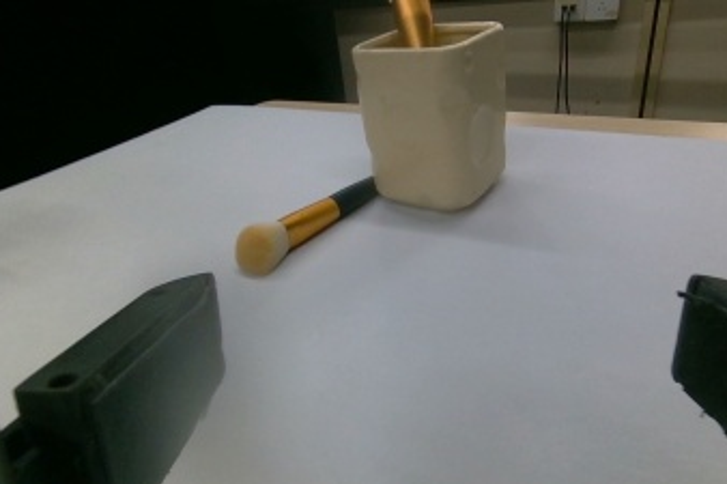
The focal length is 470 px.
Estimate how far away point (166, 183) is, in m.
0.441
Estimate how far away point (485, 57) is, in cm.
28.4
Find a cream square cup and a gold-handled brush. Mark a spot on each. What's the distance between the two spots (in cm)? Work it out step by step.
Cream square cup: pixel (431, 91), depth ≈ 27.3 cm
Gold-handled brush: pixel (269, 239), depth ≈ 28.5 cm
Difference in the image plane ≈ 13.0 cm
Depth difference = 28.5 − 27.3 = 1.2 cm
Straight-line distance = √(difference in the image plane² + depth difference²) = √(13.0² + 1.2²) = 13.1 cm
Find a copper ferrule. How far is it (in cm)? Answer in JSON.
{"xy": [315, 218], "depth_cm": 31.6}
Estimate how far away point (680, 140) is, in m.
0.376
